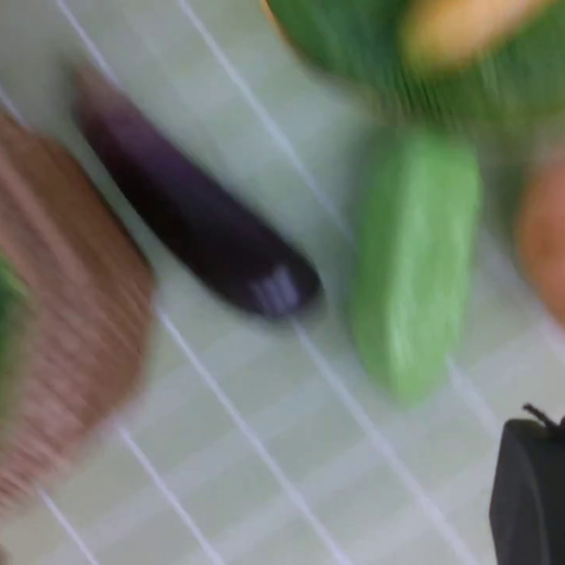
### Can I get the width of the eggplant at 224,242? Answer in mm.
about 35 mm

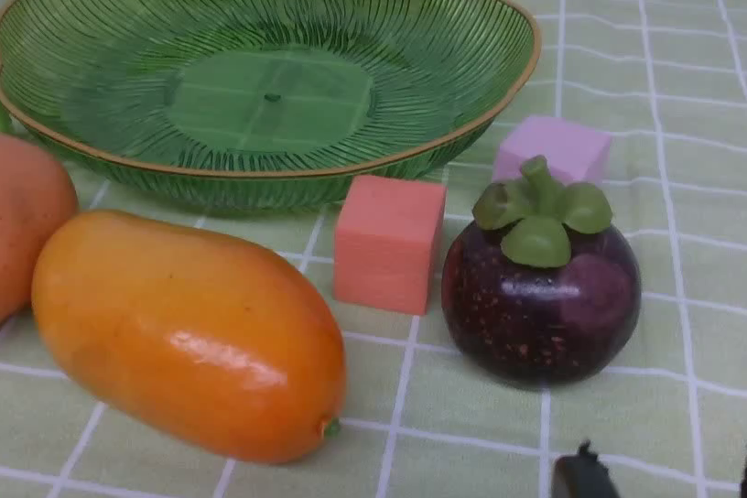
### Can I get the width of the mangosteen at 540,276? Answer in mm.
about 60 mm

